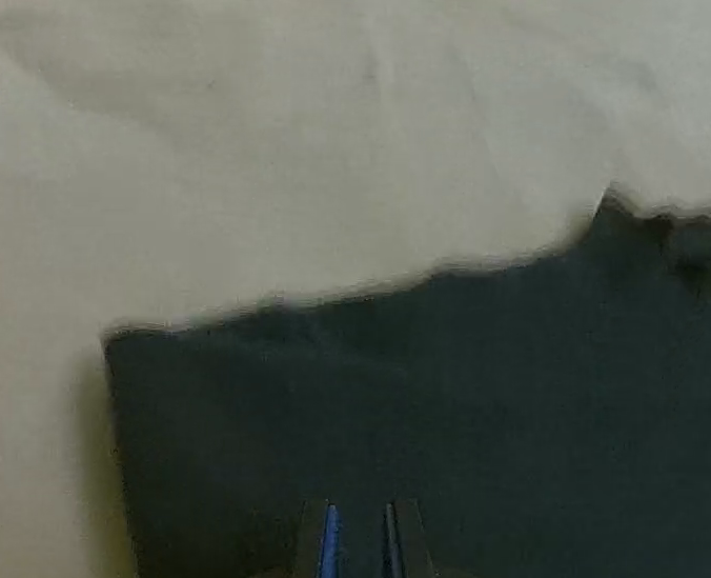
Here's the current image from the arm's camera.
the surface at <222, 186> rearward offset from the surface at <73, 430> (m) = 0.092
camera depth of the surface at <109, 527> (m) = 0.169
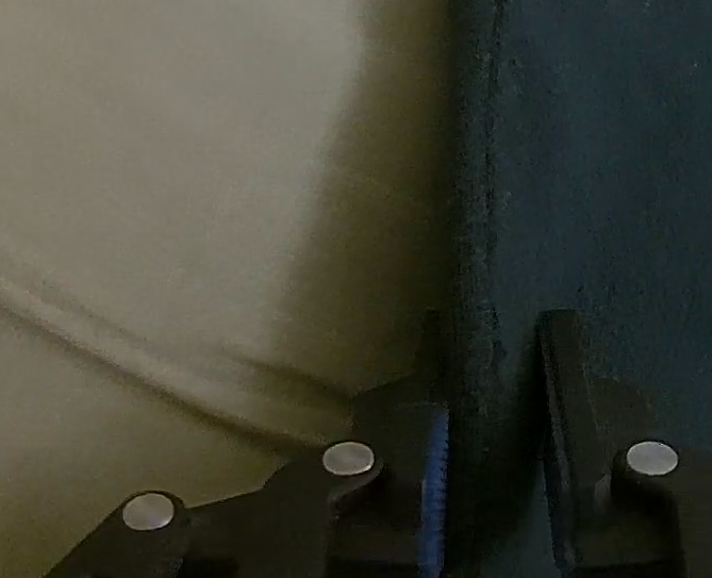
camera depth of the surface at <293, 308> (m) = 0.119
